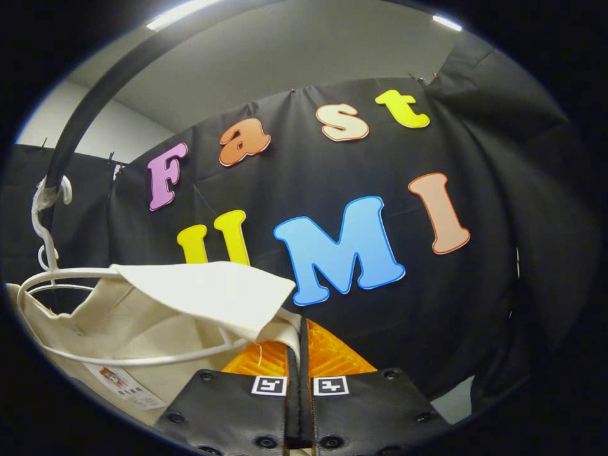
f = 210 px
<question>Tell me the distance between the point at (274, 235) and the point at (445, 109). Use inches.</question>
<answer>Approx. 37.8 in</answer>
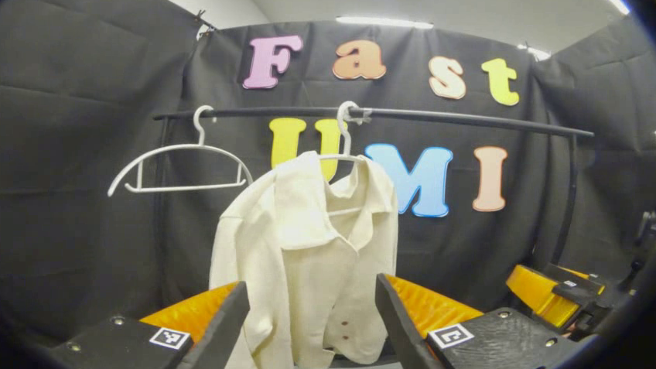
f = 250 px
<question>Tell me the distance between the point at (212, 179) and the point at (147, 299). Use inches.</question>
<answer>Approx. 30.8 in</answer>
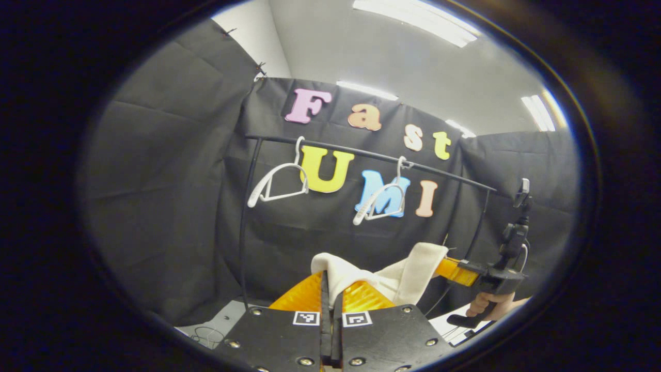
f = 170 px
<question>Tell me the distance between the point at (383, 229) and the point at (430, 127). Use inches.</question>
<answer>Approx. 39.6 in</answer>
